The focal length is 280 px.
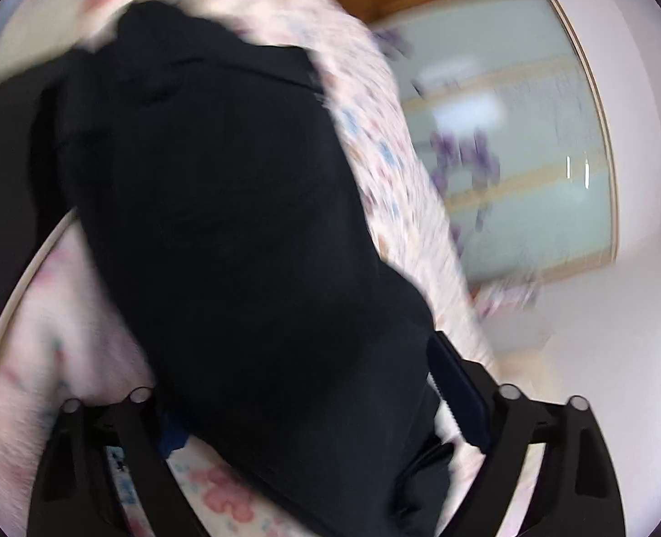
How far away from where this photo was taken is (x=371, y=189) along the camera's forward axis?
0.389m

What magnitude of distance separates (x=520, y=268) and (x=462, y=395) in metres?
2.669

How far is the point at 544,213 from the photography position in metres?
1.846

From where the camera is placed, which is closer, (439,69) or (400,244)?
(400,244)

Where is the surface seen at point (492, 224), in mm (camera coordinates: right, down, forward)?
(1370, -368, 2064)

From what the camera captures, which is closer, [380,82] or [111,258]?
[111,258]

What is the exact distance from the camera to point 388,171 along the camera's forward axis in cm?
50.9

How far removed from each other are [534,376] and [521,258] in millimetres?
1166

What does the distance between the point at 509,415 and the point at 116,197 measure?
0.138 metres

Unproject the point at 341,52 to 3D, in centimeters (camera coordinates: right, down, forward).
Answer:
(2.3, -40.4, 40.8)

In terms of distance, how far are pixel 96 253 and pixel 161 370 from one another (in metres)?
0.046

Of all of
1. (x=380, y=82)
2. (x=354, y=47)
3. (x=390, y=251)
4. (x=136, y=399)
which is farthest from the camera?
(x=380, y=82)

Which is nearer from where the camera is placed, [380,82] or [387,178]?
[387,178]

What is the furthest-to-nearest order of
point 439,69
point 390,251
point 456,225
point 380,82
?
point 456,225 → point 439,69 → point 380,82 → point 390,251

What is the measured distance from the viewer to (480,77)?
1.547 m

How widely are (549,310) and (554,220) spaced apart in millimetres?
776

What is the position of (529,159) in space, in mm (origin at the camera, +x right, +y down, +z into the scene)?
(1605, -868, 1707)

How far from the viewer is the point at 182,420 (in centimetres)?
7.7

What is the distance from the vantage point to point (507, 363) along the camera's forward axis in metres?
1.485

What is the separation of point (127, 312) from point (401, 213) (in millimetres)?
513

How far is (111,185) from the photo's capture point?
68 mm

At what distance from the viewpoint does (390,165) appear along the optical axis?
0.520 metres

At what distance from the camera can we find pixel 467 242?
2.211 meters
